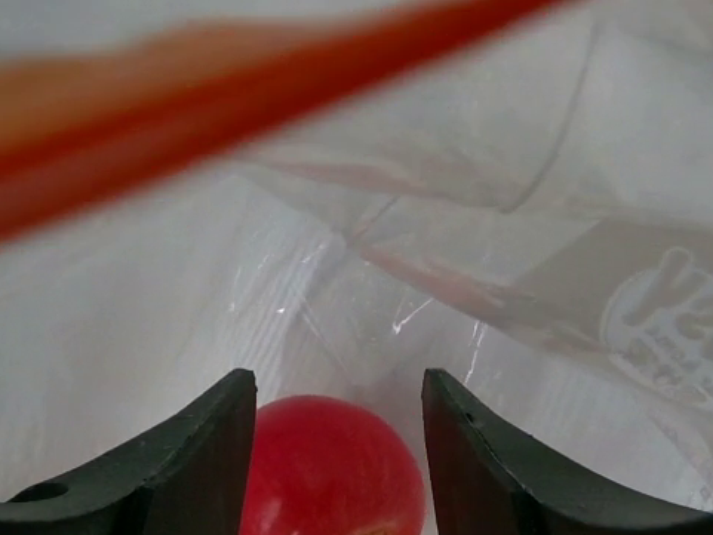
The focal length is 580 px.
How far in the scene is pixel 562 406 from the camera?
0.757ft

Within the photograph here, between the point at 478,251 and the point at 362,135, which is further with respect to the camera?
the point at 362,135

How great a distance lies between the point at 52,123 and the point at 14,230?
0.066 meters

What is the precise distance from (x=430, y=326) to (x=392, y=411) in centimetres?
4.1

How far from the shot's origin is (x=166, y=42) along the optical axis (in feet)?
1.014

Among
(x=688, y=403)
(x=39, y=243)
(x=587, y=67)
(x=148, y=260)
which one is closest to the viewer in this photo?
(x=688, y=403)

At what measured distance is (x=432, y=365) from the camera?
0.249 m

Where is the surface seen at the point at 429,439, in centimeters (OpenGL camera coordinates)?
(1.8, -4.2, -13.9)

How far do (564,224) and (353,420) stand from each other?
117 mm

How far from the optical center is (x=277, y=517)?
0.171m

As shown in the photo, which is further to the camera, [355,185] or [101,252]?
[101,252]

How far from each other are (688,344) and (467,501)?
0.164 metres

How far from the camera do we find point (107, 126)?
30.8 centimetres

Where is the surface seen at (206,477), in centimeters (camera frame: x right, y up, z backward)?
(-2.5, -3.5, -9.4)

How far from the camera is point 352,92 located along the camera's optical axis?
272 millimetres

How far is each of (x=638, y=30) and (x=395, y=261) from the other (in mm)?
134

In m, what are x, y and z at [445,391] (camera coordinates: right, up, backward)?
(0.019, -0.027, -0.123)

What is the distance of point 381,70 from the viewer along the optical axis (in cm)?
26.8

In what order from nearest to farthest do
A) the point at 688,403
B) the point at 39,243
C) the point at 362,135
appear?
the point at 688,403 → the point at 362,135 → the point at 39,243

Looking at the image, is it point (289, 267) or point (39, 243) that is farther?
point (39, 243)

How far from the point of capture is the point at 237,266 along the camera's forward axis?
0.283 meters

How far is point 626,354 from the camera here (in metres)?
0.225

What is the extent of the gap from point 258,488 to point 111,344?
0.164 meters
